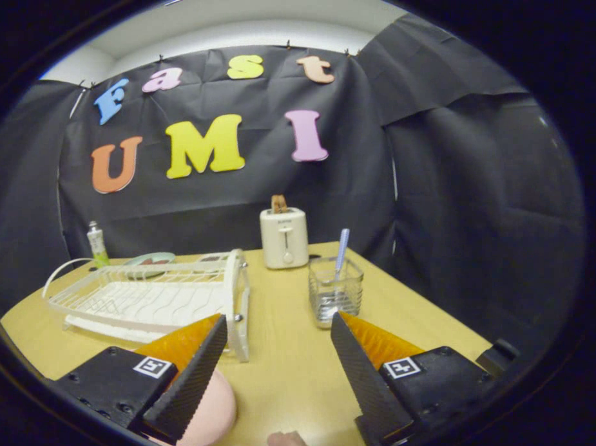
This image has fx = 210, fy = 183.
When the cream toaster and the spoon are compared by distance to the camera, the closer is the spoon.
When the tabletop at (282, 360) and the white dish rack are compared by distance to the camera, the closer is the tabletop.
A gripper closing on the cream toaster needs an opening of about 0.117 metres.
